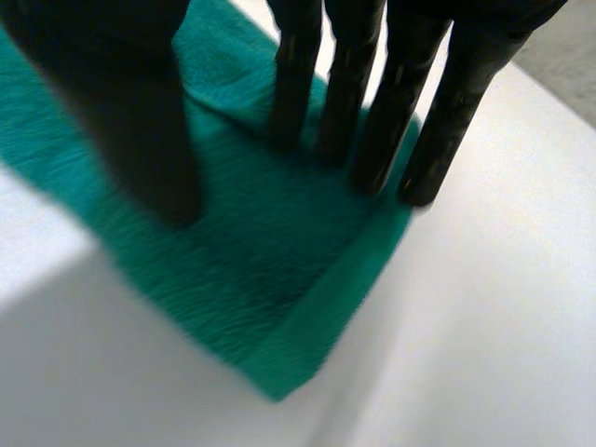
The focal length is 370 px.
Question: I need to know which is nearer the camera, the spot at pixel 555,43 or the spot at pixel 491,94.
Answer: spot at pixel 491,94

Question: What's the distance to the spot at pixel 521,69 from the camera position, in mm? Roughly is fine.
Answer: 496

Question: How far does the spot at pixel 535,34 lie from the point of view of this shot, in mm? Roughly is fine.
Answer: 478

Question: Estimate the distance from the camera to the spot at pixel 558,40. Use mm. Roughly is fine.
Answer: 467

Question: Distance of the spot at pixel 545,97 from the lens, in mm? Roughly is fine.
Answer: 470

